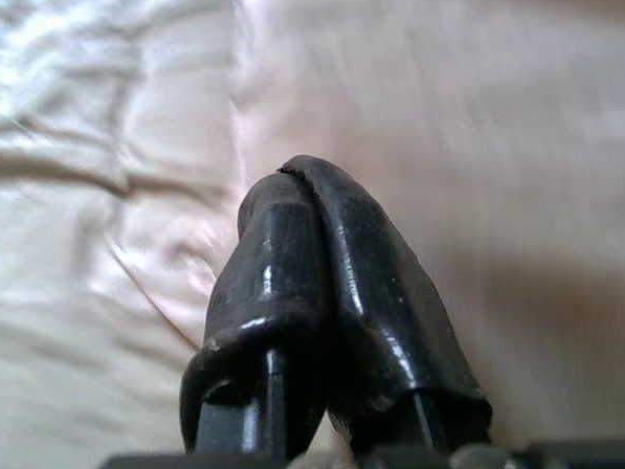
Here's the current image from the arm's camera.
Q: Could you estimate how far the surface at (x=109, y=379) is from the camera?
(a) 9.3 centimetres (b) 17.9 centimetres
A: b
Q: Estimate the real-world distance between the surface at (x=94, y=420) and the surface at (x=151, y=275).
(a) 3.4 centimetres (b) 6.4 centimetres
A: b
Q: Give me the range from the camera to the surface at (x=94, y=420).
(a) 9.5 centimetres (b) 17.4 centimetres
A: b
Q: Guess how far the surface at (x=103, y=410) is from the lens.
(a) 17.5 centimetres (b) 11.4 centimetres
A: a
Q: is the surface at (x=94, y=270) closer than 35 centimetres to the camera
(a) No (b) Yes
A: b
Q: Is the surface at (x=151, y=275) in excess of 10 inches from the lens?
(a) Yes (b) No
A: b
